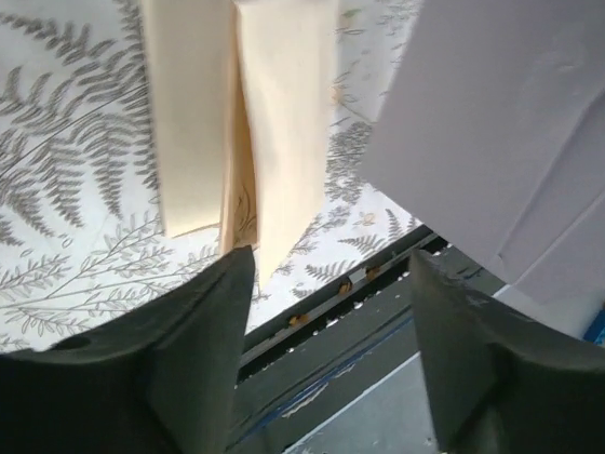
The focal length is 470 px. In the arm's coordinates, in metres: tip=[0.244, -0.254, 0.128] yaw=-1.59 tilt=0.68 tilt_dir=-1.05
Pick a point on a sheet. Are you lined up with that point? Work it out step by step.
Sheet: pixel (23, 248)
Where the gripper would land if lowered vertically: (198, 135)
Gap right in the image ≈ -0.087 m
Gap up in the image ≈ -0.035 m
Image right, in the arm's axes = (cos(yaw), sin(yaw)) = (cos(-1.59), sin(-1.59)) = (-0.019, -1.000)
Image up, in the arm's axes = (-sin(yaw), cos(yaw)) = (1.000, -0.019)
Move = gap right · image right + gap up · image up = -0.087 · (-0.019, -1.000) + (-0.035) · (1.000, -0.019) = (-0.033, 0.088) m
Goal = tip + move = (0.244, -0.254) + (-0.033, 0.088) = (0.211, -0.166) m
Distance to move = √((-0.033)² + 0.088²) = 0.094 m
Lined up (within 0.02 m)? 0.094 ≥ 0.02, so no
